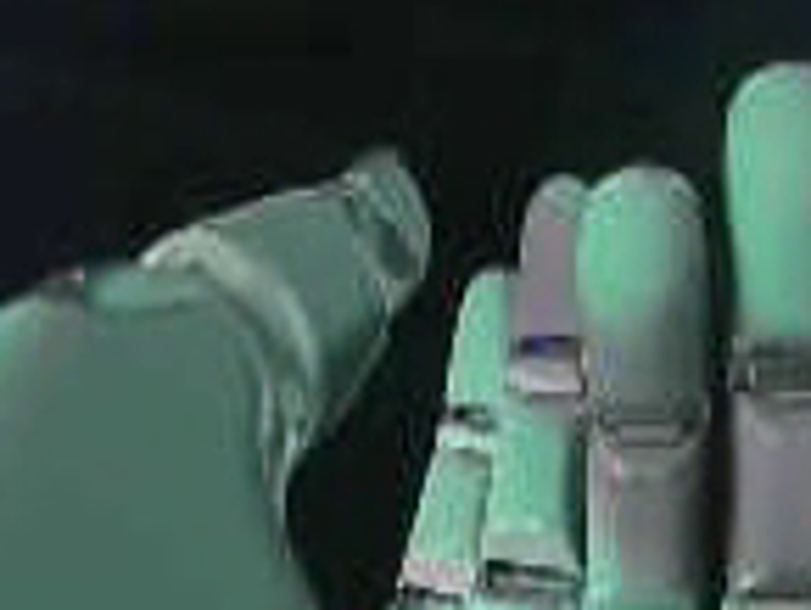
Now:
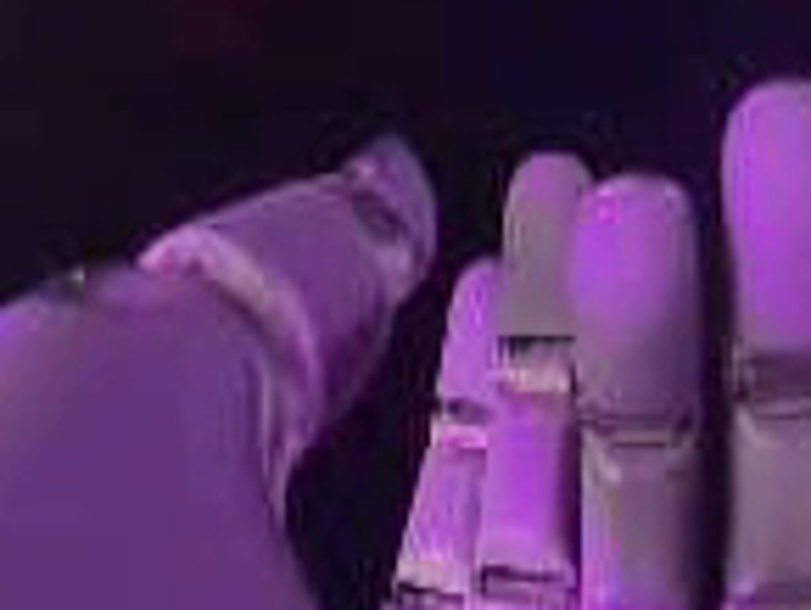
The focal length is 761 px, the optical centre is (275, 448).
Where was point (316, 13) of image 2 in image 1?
out of view
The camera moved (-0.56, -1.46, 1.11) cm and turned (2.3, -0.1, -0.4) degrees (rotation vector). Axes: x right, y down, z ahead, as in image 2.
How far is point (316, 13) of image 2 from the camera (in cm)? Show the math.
Same point in image 1: out of view, so can't triangulate
Estimated depth ≈ 77.1 cm
